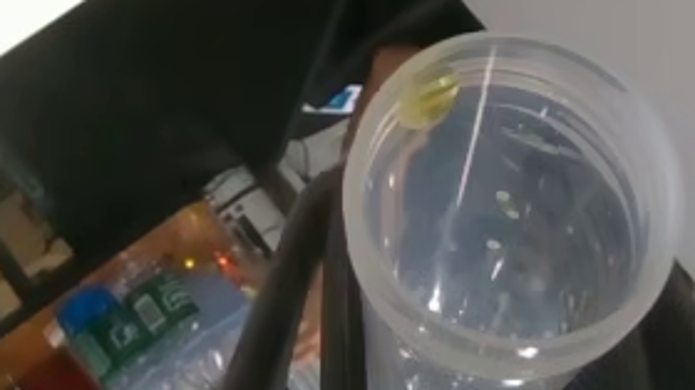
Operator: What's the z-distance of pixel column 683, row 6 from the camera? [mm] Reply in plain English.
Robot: 418 millimeters or so.
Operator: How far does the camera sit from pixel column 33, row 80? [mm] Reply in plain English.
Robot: Around 848 millimeters.
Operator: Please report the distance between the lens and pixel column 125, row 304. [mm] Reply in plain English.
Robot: It's about 873 millimeters away.
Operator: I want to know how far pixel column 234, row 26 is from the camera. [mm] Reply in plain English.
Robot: It's 898 millimeters away.
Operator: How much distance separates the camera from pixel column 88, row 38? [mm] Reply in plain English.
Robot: It's 862 millimeters away.
